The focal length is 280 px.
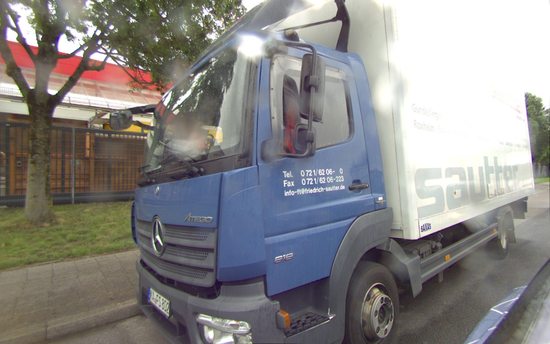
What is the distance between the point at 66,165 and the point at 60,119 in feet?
48.2

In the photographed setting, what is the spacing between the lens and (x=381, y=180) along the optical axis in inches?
108

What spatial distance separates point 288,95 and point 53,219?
6.31 meters

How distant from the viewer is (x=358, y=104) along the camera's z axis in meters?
2.43

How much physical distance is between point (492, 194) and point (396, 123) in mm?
2520

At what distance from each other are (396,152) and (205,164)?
5.90 feet

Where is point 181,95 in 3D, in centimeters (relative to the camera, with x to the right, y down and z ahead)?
(-88, -69, 277)

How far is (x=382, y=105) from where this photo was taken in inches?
108

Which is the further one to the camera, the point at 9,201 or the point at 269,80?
the point at 9,201

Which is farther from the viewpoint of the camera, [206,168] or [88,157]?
[88,157]

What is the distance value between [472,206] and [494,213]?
173cm

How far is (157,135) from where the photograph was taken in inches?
129

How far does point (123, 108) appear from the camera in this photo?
2.93 meters

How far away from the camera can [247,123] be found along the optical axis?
1.71 metres

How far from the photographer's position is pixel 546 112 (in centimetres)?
3283

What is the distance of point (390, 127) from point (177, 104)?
2.14 metres

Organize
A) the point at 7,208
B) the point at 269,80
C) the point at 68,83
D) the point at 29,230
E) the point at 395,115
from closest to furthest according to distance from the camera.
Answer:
the point at 269,80, the point at 395,115, the point at 29,230, the point at 68,83, the point at 7,208

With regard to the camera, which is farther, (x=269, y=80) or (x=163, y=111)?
(x=163, y=111)

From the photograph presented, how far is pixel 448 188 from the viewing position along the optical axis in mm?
3044

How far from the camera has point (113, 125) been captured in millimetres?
2985

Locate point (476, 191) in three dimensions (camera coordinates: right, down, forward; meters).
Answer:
(2.61, 0.27, 3.61)

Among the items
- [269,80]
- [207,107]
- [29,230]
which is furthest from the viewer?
[29,230]

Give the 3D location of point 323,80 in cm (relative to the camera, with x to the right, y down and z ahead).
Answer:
(33, -54, 181)
